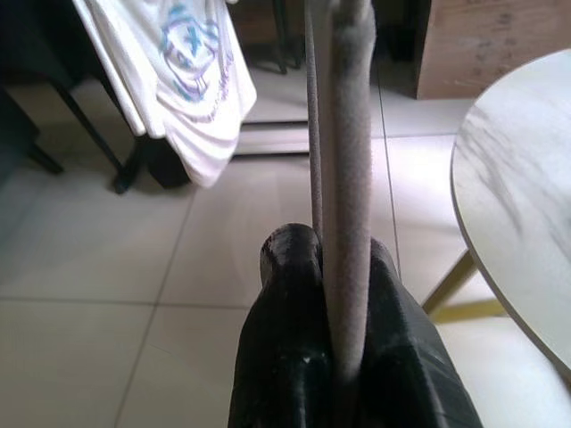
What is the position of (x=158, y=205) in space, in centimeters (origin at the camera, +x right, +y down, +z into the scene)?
(-36.4, -1.9, 102.1)

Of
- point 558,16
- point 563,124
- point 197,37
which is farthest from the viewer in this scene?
point 558,16

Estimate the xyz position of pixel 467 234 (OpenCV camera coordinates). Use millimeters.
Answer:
(159, 19, 310)

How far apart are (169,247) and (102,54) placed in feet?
1.653

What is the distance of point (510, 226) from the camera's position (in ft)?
1.013

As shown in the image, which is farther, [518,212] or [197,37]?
[197,37]

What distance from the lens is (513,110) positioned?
0.403 metres

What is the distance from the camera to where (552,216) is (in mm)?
309

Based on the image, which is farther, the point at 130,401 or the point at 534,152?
the point at 130,401

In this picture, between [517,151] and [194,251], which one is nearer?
[517,151]

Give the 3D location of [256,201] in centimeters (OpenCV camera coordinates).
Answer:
(-8.1, -3.1, 98.2)

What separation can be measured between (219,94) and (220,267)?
411 mm

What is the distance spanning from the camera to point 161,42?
648 millimetres

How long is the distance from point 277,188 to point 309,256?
928 mm

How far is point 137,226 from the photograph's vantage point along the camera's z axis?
981mm

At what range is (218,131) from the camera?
0.874m

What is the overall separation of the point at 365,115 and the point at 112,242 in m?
1.018

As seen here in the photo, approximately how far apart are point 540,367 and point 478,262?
1.661 ft

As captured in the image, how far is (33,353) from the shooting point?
0.813 meters

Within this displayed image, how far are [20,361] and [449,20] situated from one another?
1.348 m

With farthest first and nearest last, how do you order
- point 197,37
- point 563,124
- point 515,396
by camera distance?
point 197,37 → point 515,396 → point 563,124

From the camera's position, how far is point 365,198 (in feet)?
0.193

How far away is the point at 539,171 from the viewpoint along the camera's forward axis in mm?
342
